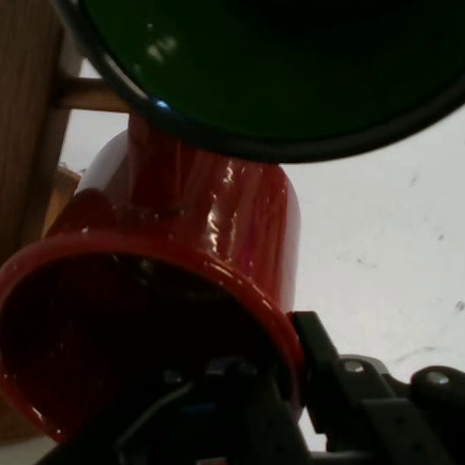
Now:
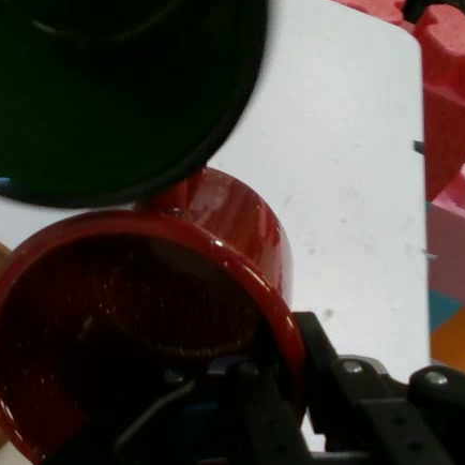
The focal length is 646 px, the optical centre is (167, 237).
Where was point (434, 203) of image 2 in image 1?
out of view
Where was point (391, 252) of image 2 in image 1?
out of view
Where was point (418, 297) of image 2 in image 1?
out of view
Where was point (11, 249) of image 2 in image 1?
hidden
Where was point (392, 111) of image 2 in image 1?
out of view
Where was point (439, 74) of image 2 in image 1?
out of view
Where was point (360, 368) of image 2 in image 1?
on the gripper
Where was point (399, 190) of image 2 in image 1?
out of view
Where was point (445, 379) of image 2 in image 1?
on the gripper
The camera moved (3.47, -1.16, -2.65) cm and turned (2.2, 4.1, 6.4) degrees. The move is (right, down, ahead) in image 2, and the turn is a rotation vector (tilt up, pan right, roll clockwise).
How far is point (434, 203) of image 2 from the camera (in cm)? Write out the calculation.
Match in image 1: out of view, so can't triangulate
Depth ≈ 91.5 cm
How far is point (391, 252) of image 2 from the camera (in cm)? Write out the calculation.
Match in image 1: out of view, so can't triangulate
Depth ≈ 45.6 cm
